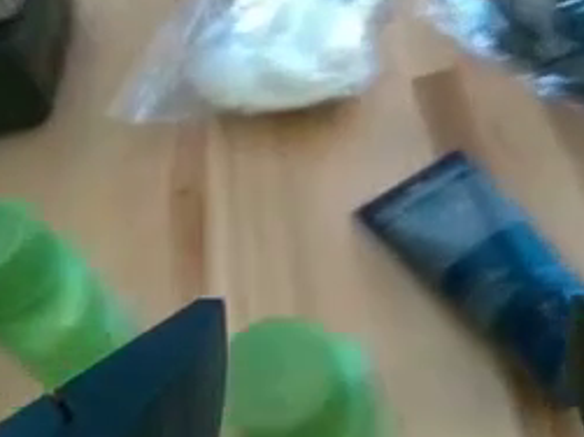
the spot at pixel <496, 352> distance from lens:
0.220 m
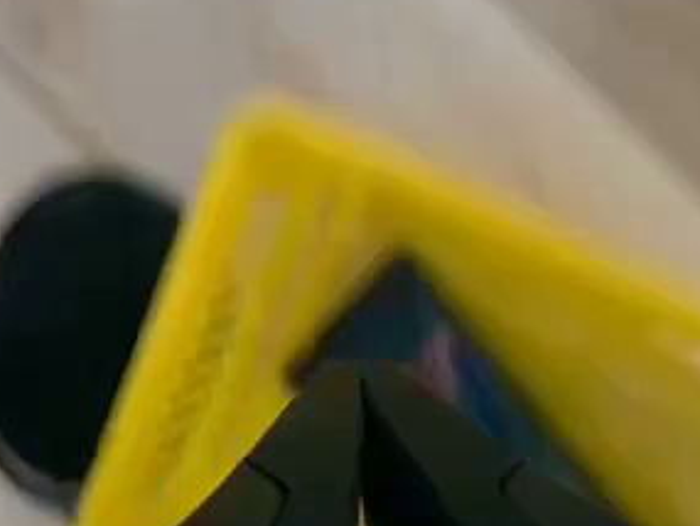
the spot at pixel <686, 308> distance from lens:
0.165 m
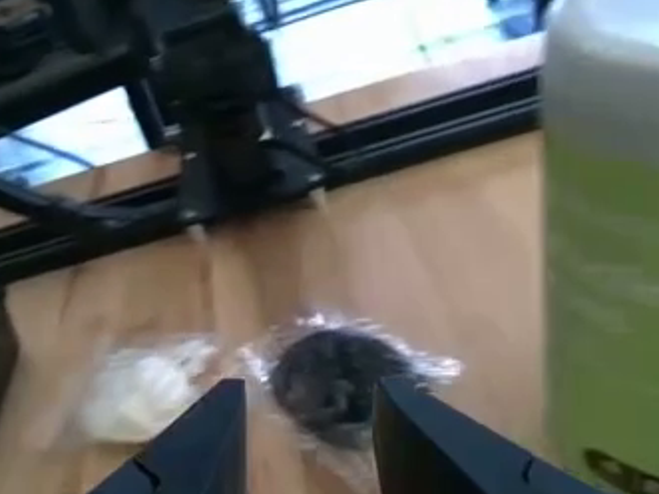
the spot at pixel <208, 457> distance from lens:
0.071 m
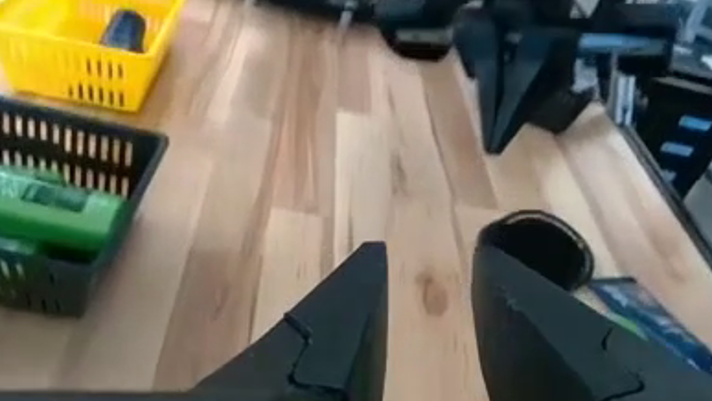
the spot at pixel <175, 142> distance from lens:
0.435 m
